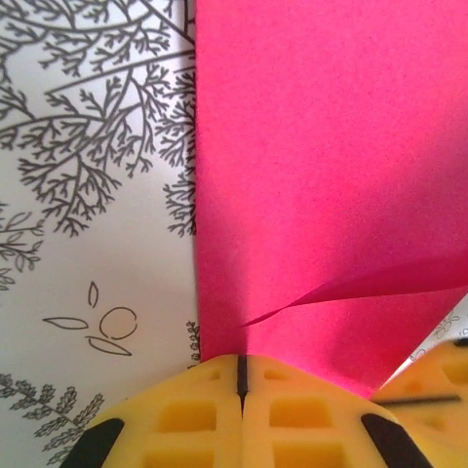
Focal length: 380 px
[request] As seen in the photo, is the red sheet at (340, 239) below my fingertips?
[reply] No.
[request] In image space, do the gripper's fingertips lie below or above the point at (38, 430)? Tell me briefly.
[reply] The gripper's fingertips appear above the point at (38, 430) in the frame.
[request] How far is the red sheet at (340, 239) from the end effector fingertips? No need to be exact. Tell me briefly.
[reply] Looks like 4 centimetres.
